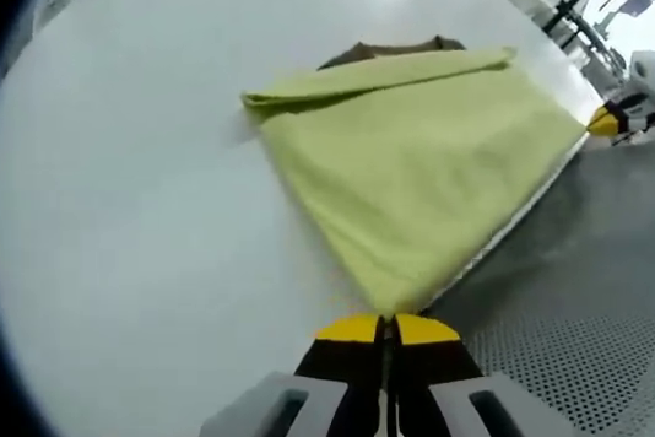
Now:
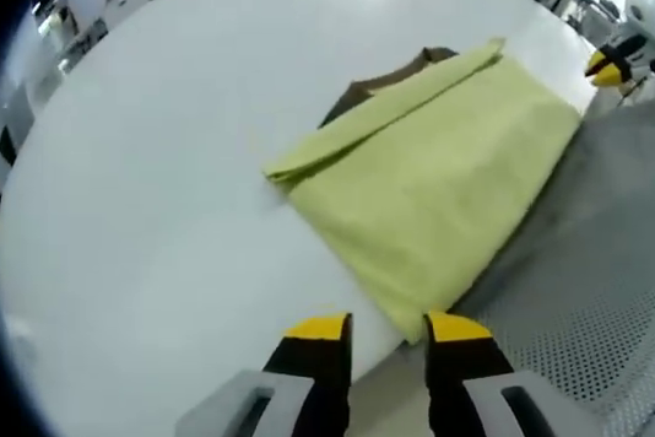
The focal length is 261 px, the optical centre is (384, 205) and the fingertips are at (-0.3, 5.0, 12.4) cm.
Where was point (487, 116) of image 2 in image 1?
[490, 110]
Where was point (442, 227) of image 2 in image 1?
[432, 201]
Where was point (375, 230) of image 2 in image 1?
[354, 183]
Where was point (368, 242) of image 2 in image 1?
[345, 194]
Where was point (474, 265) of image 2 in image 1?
[464, 252]
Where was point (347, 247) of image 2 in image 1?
[320, 195]
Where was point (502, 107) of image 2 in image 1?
[505, 107]
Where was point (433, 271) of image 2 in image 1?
[416, 242]
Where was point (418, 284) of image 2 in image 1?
[398, 252]
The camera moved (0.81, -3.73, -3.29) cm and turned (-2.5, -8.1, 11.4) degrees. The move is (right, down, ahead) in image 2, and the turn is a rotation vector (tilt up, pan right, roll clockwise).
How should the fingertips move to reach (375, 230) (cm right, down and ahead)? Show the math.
In image 1: (354, 183)
Lens distortion: small
Corrected for the turn = (354, 183) rotated by (2.5, 8.1, -11.4) degrees = (386, 174)
Shift in y = 174 - 230 = -56 px
Pixels from centre = 174 - 205 = -31 px
Depth = (focal length * move down - pixels from centre * move ahead) / shift = (261 * (-3.73) - (-31) * (-3.29)) / (-56) = (-973.53 - 101.99) / (-56) = -1075.52 / (-56) = 19.2 cm
Right of the camera = (x - centre x) * depth / focal length = (375 - 384) * 19.2 / 261 = -0.7 cm
Down from the camera = (y - centre y) * depth / focal length = (230 - 205) * 19.2 / 261 = 1.8 cm
Offset = (right, down, depth) - fingertips = (-0.7, 1.8, 19.2) - (-0.3, 5.0, 12.4) = (-0.4, -3.2, 6.8) cm
Is that point where the fingertips would close? no
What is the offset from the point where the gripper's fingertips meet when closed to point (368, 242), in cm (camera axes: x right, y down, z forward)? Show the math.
In image 1: (345, 194)
Lens distortion: small
Corrected for the turn = (345, 194) rotated by (2.5, 8.1, -11.4) degrees = (379, 187)
Shift in y = 187 - 242 = -55 px
Pixels from centre = 187 - 205 = -18 px
Depth = (focal length * move down - pixels from centre * move ahead) / shift = (261 * (-3.73) - (-18) * (-3.29)) / (-55) = (-973.53 - 59.22) / (-55) = -1032.75 / (-55) = 18.8 cm
Right of the camera = (x - centre x) * depth / focal length = (368 - 384) * 18.8 / 261 = -1.2 cm
Down from the camera = (y - centre y) * depth / focal length = (242 - 205) * 18.8 / 261 = 2.7 cm
Offset = (right, down, depth) - fingertips = (-1.2, 2.7, 18.8) - (-0.3, 5.0, 12.4) = (-0.9, -2.3, 6.4) cm
Is that point where the fingertips would close? no
